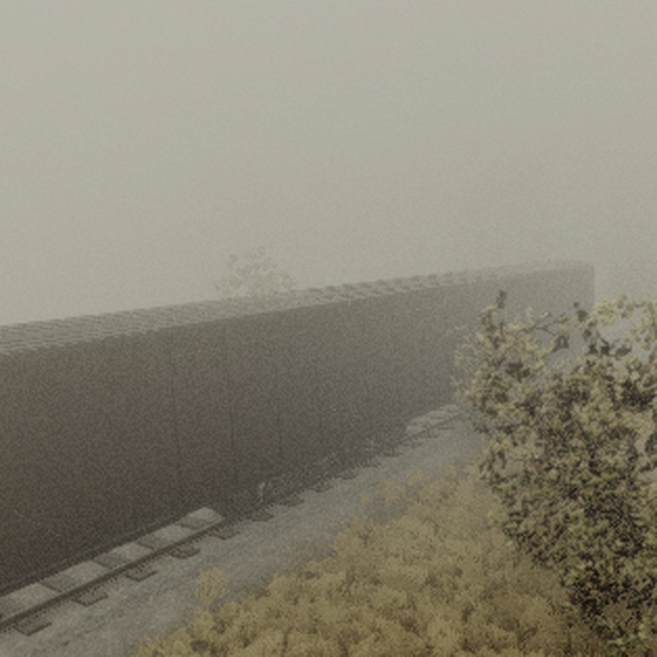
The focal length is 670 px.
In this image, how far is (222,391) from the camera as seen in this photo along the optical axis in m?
14.0

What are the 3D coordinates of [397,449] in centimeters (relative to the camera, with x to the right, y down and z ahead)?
(217, 362, 2020)

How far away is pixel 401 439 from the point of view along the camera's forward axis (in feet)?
67.1

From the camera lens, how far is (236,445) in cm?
1432

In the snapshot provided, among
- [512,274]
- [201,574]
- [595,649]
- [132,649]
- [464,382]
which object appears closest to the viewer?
[595,649]

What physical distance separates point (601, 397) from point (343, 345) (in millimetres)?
8464

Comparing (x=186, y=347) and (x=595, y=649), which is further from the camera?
(x=186, y=347)

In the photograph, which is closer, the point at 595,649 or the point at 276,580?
the point at 595,649

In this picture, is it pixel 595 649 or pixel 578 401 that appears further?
pixel 595 649

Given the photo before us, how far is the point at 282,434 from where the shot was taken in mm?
15302

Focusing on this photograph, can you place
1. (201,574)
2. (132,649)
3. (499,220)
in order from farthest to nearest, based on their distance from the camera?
(499,220), (201,574), (132,649)

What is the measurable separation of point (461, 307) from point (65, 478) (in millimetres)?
13209

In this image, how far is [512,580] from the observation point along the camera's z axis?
12.4 meters

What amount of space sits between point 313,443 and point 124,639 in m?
5.85

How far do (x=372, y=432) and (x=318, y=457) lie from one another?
6.92 ft

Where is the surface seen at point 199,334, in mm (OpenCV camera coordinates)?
(-2488, 102, 13531)

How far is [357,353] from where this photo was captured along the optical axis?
678 inches

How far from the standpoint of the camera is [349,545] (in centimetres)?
1423

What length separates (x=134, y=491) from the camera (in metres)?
12.6

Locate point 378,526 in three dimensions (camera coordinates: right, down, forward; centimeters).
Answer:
(121, 446, 1529)
